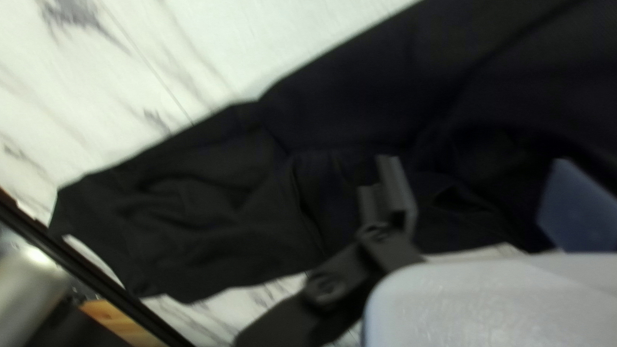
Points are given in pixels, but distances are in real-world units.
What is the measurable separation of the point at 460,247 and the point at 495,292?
0.768 feet

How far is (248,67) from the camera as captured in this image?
240mm

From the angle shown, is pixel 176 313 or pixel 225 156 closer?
pixel 225 156

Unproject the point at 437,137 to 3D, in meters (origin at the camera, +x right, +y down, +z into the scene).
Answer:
(0.078, -0.022, 0.224)

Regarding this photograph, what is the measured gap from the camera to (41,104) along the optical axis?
0.305 metres

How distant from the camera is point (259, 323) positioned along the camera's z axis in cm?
9.2

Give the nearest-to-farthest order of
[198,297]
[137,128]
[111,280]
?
[137,128]
[198,297]
[111,280]

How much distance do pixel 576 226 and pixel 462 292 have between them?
0.112 meters

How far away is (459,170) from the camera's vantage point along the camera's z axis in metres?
0.233

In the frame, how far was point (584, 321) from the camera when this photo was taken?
63mm

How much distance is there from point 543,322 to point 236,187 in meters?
0.240

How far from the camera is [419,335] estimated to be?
0.210 feet

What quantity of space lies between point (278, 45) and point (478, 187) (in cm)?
15.1

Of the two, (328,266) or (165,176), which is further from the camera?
(165,176)

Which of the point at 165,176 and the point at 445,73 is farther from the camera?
the point at 165,176

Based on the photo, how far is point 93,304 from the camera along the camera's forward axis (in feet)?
1.893

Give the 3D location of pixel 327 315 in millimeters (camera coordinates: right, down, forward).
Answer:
(5, 37, 98)

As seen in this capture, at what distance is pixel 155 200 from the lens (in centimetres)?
30.1

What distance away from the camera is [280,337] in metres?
0.087

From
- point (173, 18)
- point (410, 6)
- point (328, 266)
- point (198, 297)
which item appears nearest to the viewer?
point (328, 266)

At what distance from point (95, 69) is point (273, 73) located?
131mm

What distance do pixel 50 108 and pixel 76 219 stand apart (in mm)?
106

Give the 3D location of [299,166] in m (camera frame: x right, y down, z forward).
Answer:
(-0.006, -0.004, 0.252)
